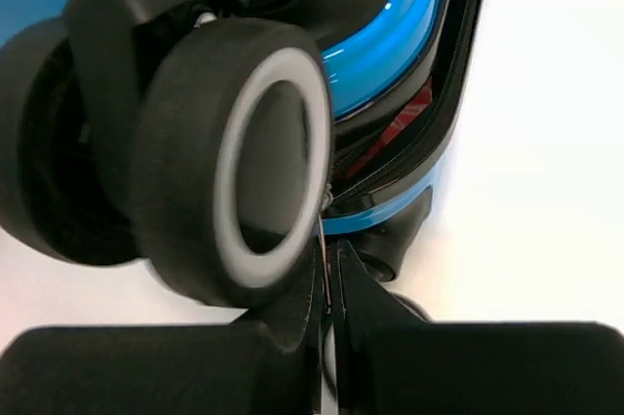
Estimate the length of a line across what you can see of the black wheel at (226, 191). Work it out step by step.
Actual size ~ 5.1 cm
Opposite edges: (211, 303), (251, 19)
Size in the image = sqrt((251 - 211)**2 + (303 - 19)**2) = 287 px
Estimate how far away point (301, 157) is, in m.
0.091
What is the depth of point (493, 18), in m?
0.338
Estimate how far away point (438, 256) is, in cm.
24.8
